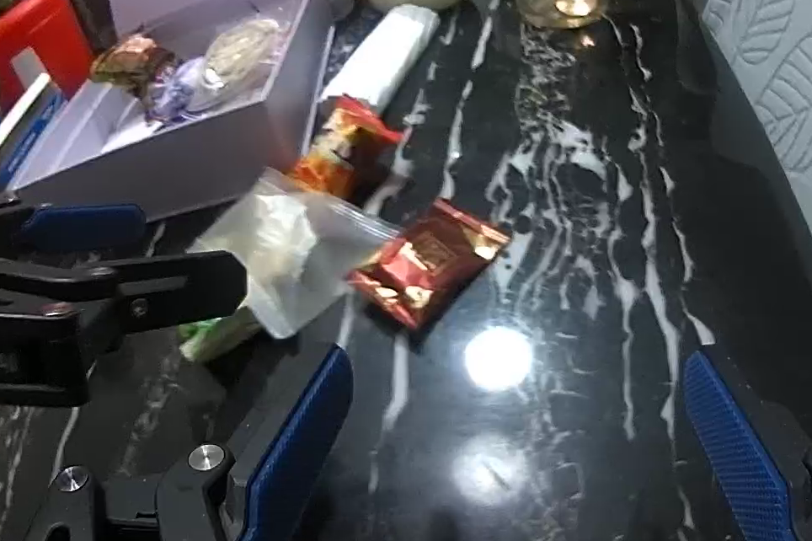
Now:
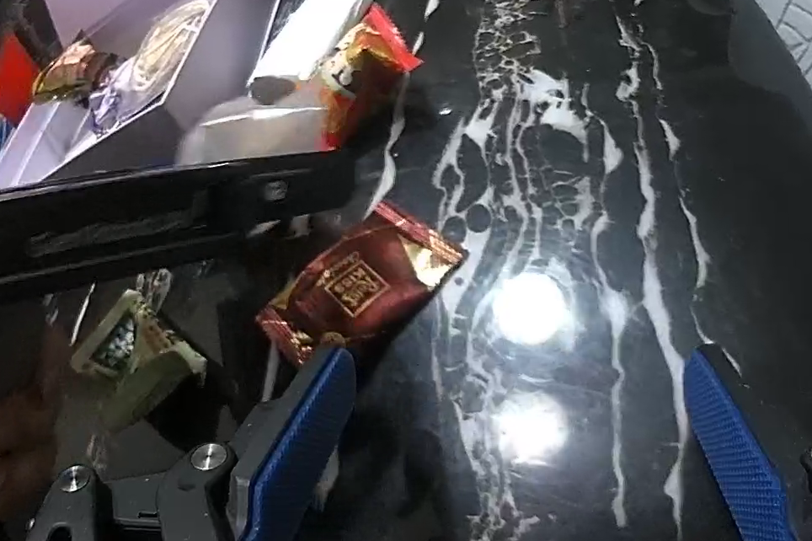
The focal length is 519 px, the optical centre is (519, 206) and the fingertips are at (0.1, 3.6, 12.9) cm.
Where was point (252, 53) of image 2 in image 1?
[313, 76]
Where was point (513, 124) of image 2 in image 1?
[548, 160]
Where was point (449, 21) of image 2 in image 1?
[491, 74]
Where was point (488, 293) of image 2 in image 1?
[531, 276]
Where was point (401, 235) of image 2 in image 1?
[461, 224]
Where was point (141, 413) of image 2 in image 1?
[207, 357]
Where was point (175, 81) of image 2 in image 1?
[271, 85]
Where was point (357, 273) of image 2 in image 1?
[432, 246]
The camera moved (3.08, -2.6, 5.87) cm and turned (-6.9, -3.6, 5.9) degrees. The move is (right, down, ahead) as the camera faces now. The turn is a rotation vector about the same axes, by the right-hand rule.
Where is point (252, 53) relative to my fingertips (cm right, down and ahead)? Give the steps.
Same point in image 1: (313, 76)
Lens distortion: too large to triangulate
Depth ≈ 28.7 cm
Right of the camera ≈ -16.9 cm
Down from the camera ≈ -9.7 cm
Offset = (right, down, depth) - fingertips = (-16.9, -9.7, 28.7) - (0.1, 3.6, 12.9) = (-17.0, -13.3, 15.8) cm
Between the fingers? no
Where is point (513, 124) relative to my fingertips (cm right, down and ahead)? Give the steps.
Same point in image 1: (548, 160)
Lens distortion: small
With the camera's turn undone = (548, 160) rotated by (6.9, 3.6, -5.9) degrees = (573, 91)
Parallax in x = 573 - 513 = 60 px
Pixels from centre = 573 - 519 = 54 px
Depth = (focal length × move right - pixels from centre × move ahead) / parallax = (519 × 3.08 - 54 × 5.87) / 60 = (1598.52 - 316.98) / 60 = 1281.54 / 60 = 21.4 cm
Right of the camera = (x - centre x) × depth / focal length = (513 - 519) × 21.4 / 519 = -0.2 cm
Down from the camera = (y - centre y) × depth / focal length = (124 - 206) × 21.4 / 519 = -3.4 cm
Offset = (right, down, depth) - fingertips = (-0.2, -3.4, 21.4) - (0.1, 3.6, 12.9) = (-0.3, -7.0, 8.5) cm
Between the fingers? no
